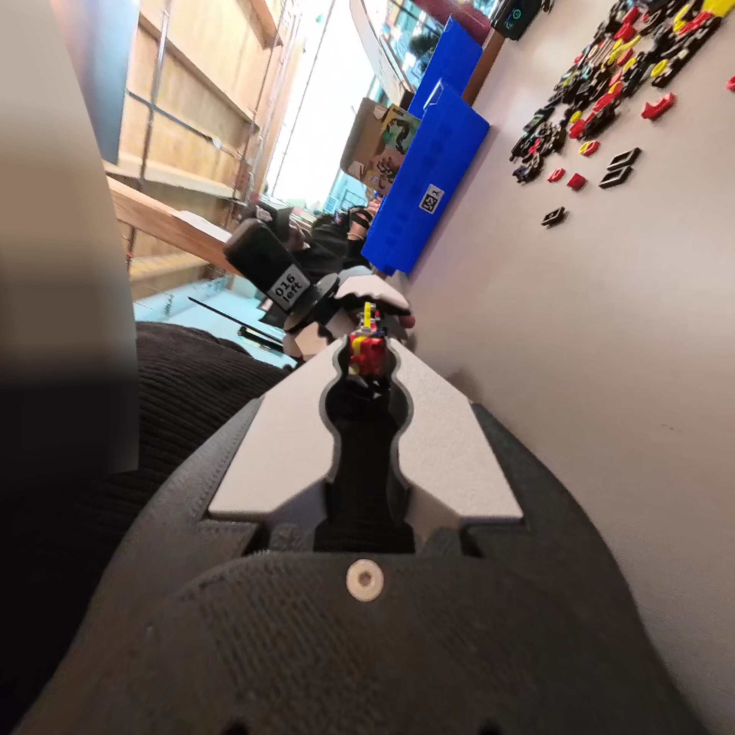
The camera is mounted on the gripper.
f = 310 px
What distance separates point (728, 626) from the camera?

Around 8 cm.

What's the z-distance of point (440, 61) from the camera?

Around 72 cm.

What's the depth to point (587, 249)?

Estimated at 18 cm.

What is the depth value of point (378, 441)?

Roughly 27 cm.

